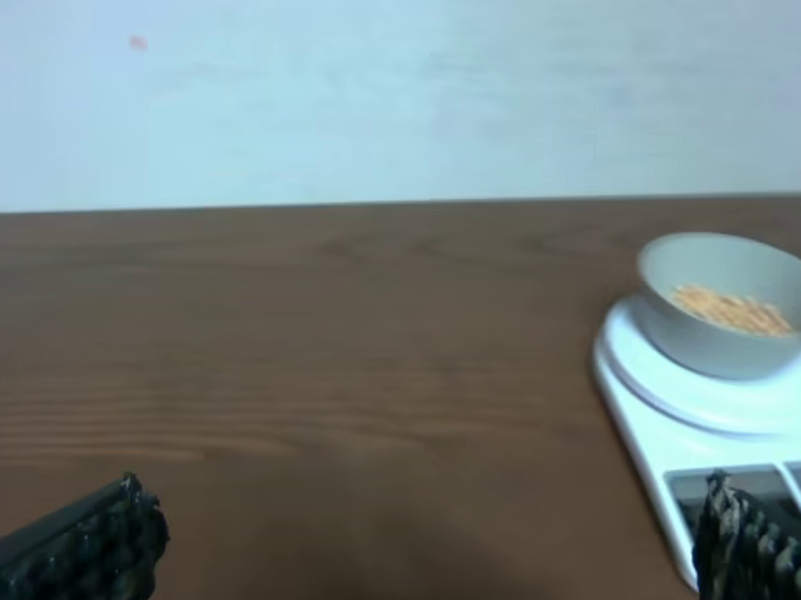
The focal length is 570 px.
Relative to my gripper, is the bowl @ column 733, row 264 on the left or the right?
The lateral correction needed for the bowl @ column 733, row 264 is to the right.
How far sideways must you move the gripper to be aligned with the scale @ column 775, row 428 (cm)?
The side offset from the fingertips to the scale works out to 20.3 centimeters right.
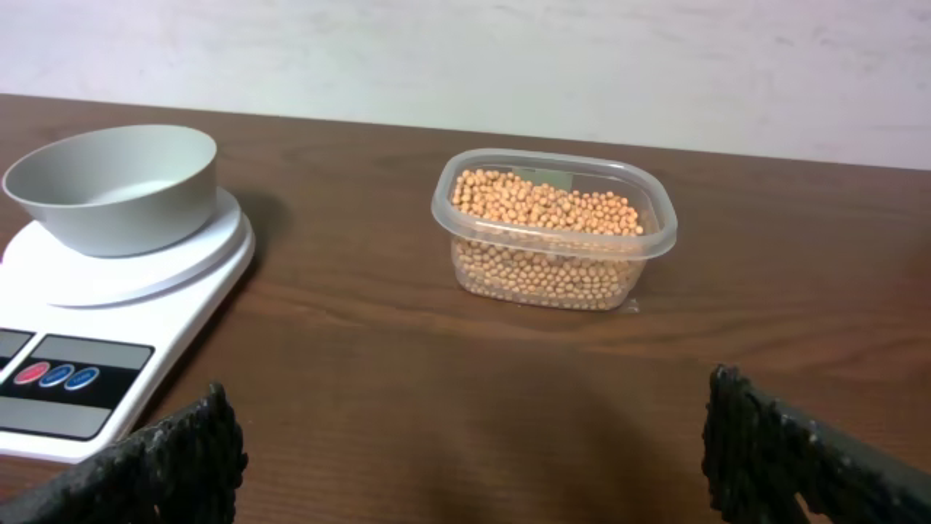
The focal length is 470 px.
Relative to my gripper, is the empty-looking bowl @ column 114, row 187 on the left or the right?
The lateral correction needed for the empty-looking bowl is to the left.
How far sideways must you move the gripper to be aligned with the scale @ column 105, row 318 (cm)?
The side offset from the fingertips to the scale works out to 21.4 centimeters left.
